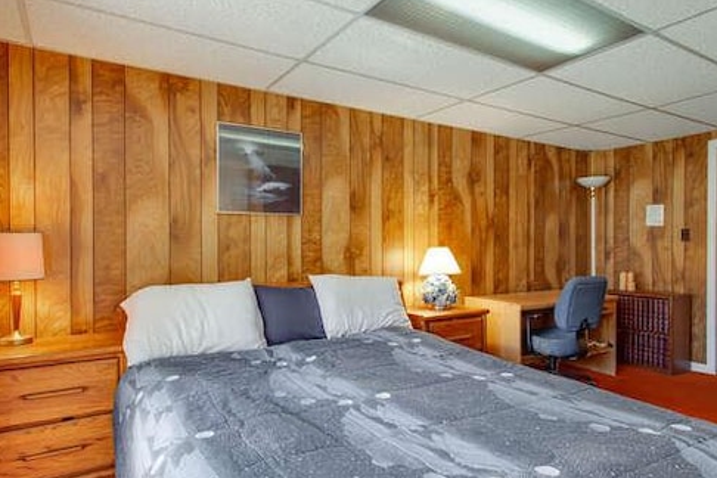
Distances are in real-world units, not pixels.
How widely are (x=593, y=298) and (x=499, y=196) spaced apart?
134 cm

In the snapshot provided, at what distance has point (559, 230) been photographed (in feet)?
15.5

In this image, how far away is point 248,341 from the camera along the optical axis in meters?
2.40

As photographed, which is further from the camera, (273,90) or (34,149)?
(273,90)

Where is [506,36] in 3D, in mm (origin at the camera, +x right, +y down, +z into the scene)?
(743, -1011, 2282)

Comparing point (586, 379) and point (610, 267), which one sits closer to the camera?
point (586, 379)

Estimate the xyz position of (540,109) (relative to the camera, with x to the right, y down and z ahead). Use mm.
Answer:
(1381, -973, 3427)

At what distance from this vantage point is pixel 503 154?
432 cm

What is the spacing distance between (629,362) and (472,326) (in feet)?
6.98

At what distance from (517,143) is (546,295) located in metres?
1.49

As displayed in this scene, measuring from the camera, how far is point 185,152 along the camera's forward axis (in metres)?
2.88

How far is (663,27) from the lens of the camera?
83.7 inches

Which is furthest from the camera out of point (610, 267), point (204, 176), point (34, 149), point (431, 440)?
point (610, 267)

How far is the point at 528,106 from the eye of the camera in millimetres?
3361

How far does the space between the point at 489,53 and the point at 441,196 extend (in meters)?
1.59

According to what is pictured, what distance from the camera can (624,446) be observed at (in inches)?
48.2

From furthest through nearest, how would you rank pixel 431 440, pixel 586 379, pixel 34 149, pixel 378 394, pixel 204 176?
1. pixel 586 379
2. pixel 204 176
3. pixel 34 149
4. pixel 378 394
5. pixel 431 440

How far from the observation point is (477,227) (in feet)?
13.6

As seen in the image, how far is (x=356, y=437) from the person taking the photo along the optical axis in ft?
4.39

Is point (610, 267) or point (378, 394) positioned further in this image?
point (610, 267)

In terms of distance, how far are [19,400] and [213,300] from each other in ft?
3.01

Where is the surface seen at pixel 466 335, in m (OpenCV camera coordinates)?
(0.81, 0.72, 3.33)

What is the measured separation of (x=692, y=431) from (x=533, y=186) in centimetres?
346
